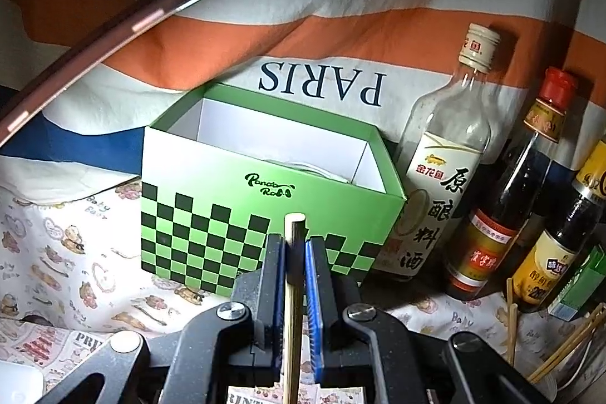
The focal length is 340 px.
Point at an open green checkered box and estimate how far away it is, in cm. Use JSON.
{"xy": [237, 208], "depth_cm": 22.2}
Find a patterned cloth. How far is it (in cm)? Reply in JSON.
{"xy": [59, 270], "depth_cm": 31.0}
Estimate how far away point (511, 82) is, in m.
0.249
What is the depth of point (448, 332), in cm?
30.3
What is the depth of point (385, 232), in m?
0.223
